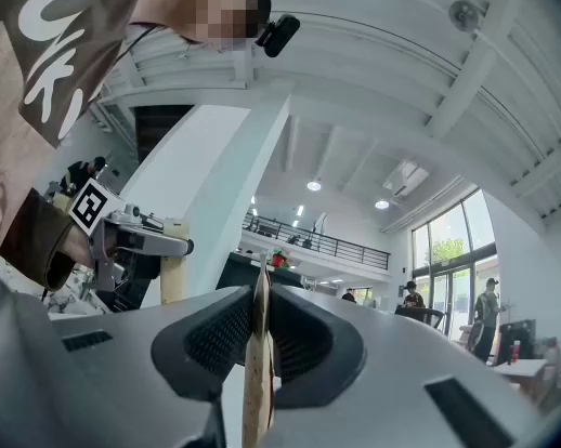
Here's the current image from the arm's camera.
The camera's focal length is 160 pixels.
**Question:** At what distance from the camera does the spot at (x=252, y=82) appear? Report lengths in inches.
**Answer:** 49 inches

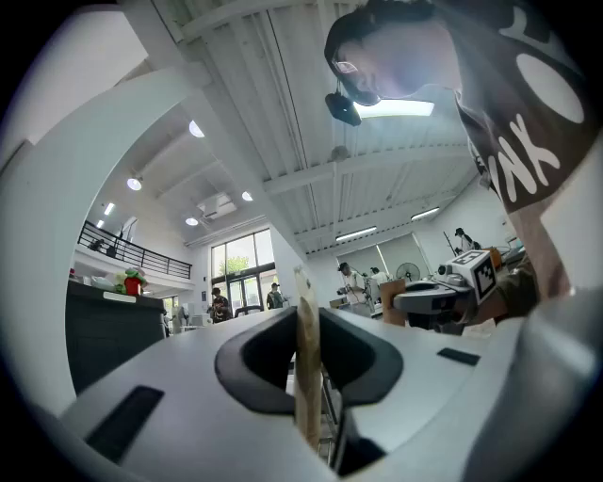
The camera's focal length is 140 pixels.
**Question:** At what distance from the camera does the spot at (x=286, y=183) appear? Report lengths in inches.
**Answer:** 76 inches

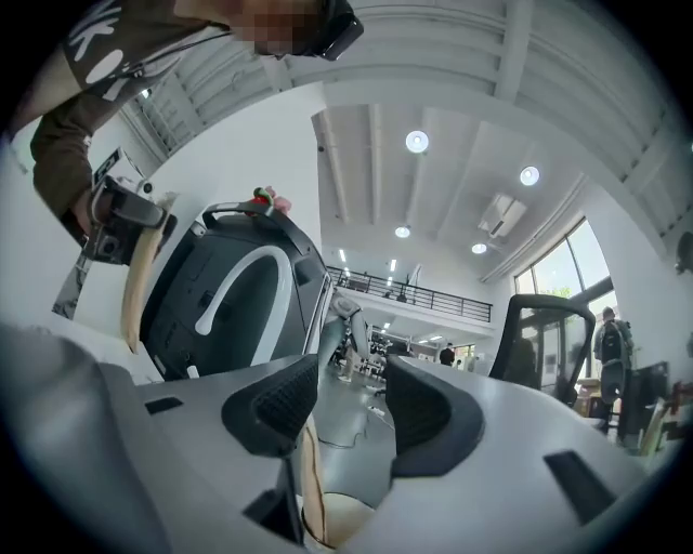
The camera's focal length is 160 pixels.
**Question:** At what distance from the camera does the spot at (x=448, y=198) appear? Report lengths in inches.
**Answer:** 190 inches

